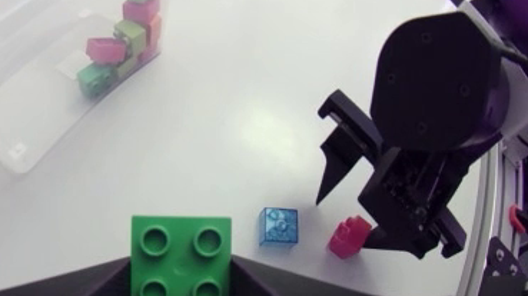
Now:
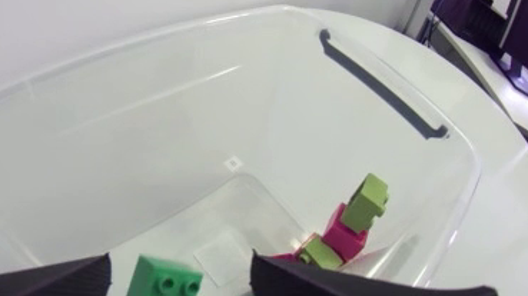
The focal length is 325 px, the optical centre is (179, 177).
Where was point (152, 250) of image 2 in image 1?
[29, 77]
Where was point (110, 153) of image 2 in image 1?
out of view
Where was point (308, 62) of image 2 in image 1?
out of view
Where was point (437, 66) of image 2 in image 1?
out of view
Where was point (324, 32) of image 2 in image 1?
out of view
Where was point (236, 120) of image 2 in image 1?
out of view
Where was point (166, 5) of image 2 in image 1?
out of view
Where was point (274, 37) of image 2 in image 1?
out of view
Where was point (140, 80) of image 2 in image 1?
out of view
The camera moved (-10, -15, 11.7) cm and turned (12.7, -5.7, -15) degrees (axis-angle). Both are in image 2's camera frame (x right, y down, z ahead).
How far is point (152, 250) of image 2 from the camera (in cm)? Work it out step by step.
Same point in image 1: (29, 77)
Lens distortion: too large to triangulate
Depth by eye: about 28.5 cm
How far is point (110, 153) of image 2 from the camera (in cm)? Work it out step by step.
Same point in image 1: out of view, so can't triangulate
Depth by eye: about 20.9 cm
